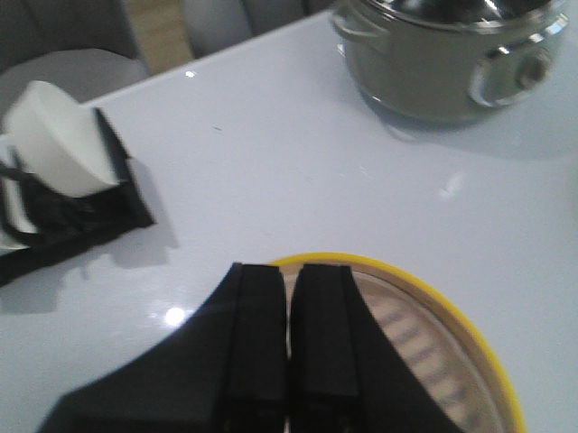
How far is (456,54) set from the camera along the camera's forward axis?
443 mm

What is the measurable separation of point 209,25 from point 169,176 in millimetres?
279

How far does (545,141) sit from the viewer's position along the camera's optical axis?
0.53 metres

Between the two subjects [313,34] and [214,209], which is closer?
[214,209]

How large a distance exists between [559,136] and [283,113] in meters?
0.34

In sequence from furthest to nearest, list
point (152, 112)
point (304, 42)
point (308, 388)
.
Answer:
point (304, 42), point (152, 112), point (308, 388)

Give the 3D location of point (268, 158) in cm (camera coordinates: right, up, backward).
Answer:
(-2.6, 4.7, -54.3)

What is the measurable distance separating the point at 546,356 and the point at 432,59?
298 mm

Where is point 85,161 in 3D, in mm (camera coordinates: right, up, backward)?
(-189, 33, -413)

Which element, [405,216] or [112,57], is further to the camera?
[112,57]

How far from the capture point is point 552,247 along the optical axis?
0.45 m

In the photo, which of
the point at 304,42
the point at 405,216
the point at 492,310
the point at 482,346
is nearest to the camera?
the point at 482,346

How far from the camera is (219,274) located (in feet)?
1.51

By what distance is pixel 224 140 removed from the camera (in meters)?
0.56

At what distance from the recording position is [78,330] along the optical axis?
0.44 metres

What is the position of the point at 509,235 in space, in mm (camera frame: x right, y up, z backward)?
(227, -41, -459)

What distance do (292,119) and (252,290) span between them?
490 millimetres

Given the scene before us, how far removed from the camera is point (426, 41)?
441 millimetres

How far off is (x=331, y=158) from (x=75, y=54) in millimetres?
905

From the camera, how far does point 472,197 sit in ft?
1.61

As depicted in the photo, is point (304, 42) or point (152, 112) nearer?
point (152, 112)

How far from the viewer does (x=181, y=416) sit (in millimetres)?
63

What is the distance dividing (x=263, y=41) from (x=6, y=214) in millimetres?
420
